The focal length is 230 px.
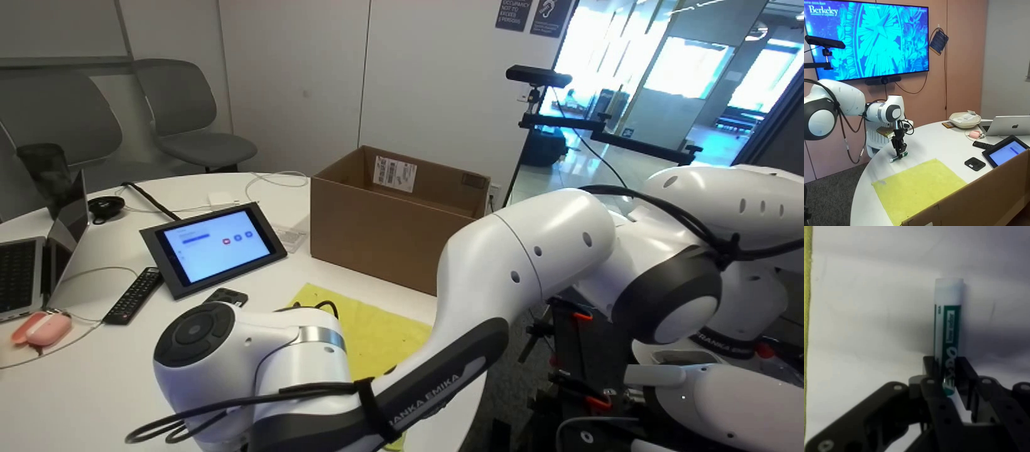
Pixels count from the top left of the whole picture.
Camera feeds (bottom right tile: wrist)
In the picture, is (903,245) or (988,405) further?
(903,245)

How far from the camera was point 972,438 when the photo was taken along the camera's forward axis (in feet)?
0.276

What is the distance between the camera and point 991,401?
0.340 ft

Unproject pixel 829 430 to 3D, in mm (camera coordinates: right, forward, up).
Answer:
(-34, 87, -36)

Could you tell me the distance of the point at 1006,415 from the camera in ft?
0.310

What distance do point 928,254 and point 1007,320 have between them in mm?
76

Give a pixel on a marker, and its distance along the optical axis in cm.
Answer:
(950, 320), 15.6 cm

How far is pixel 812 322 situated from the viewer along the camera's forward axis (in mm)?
182

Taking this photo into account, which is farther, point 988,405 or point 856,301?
point 856,301

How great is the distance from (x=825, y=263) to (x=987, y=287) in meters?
0.121

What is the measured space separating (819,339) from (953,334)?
0.108 metres

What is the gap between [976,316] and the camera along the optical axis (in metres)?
0.176

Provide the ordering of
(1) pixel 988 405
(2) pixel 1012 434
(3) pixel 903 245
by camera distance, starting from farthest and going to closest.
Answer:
(3) pixel 903 245 → (1) pixel 988 405 → (2) pixel 1012 434

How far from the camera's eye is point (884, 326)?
7.10 inches

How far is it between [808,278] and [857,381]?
0.091 metres

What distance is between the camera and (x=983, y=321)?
17.7cm

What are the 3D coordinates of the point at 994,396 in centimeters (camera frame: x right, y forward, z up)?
(3.7, 11.3, -2.7)

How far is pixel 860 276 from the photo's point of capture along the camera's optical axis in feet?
0.560
